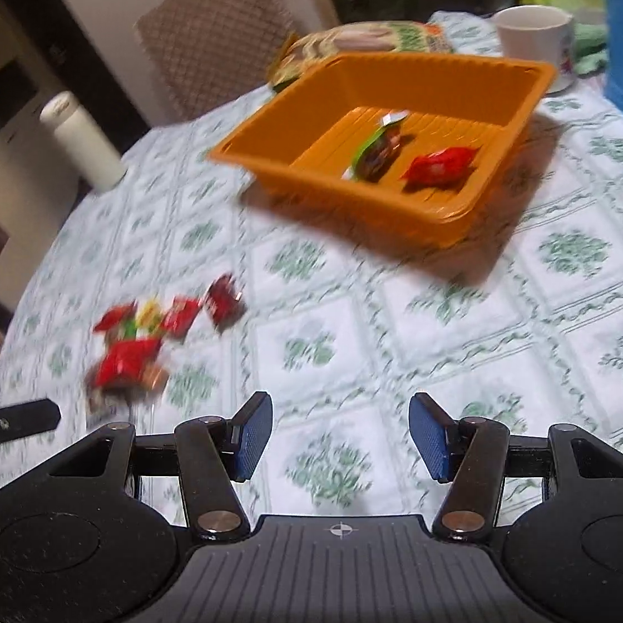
(1) Does a 2.2 in opening suffice to grasp the red snack located at (445, 167) across its width? Answer yes or no.
Solution: yes
(2) Which is the more faraway one, the orange basket located at (300, 144) or the red snack located at (445, 167)?
Solution: the orange basket
